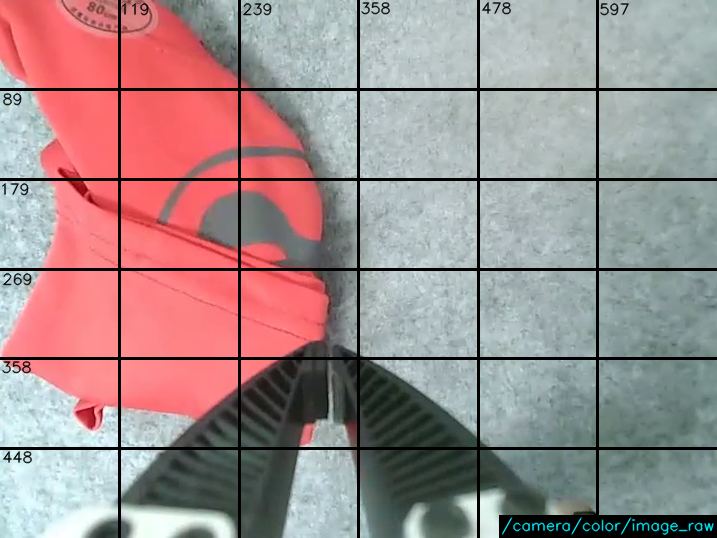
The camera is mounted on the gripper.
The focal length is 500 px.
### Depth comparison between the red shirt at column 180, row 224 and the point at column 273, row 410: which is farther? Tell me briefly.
That's the red shirt at column 180, row 224.

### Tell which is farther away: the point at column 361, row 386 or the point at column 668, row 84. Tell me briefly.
The point at column 668, row 84 is the farther one.

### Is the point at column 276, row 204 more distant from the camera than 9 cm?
yep

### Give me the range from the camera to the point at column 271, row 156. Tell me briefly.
20.4 cm from the camera.

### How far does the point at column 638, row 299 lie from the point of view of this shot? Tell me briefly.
Approximately 22.6 cm.

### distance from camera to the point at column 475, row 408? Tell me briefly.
I'd say 24.2 cm.

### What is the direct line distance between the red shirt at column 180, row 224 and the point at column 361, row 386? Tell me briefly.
Around 10.9 cm, point to point.

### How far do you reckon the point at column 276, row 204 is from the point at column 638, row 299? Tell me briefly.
It comes to 16.4 cm.

